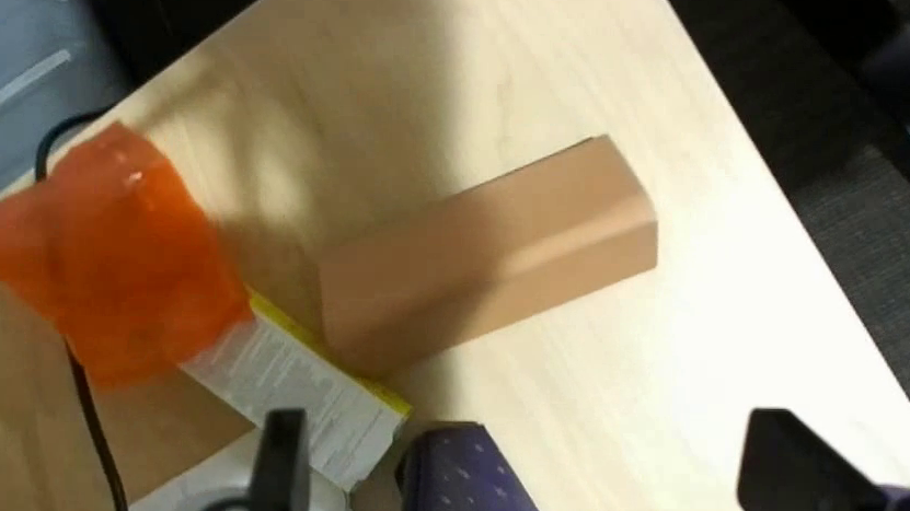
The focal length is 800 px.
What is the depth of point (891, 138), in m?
1.044
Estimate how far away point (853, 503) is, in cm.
12.5
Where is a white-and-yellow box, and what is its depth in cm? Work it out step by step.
Pixel: (321, 393)
Edge pixels: (226, 337), (384, 454)
Span in pixels = √((384 - 226)² + (454 - 337)²) = 197 px
Actual span ≈ 10.4 cm
Depth = focal length × actual span / span in pixels = 800 × 10.4 / 197 = 42.2 cm
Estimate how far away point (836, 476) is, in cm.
12.8
